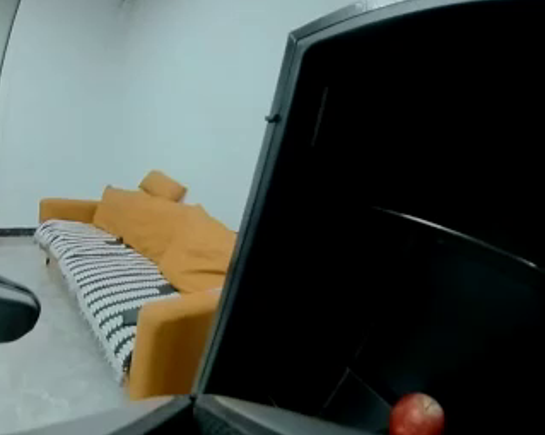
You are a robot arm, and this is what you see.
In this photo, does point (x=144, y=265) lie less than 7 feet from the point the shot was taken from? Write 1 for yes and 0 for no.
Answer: 1
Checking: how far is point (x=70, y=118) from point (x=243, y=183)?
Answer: About 7.0 feet.
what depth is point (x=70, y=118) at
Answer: About 6.6 feet.
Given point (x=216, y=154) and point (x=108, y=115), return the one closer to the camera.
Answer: Point (x=216, y=154).
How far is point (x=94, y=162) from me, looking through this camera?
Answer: About 7.5 feet.
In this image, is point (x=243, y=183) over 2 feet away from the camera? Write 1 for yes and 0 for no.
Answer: 1
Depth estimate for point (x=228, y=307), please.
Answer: About 0.9 feet.
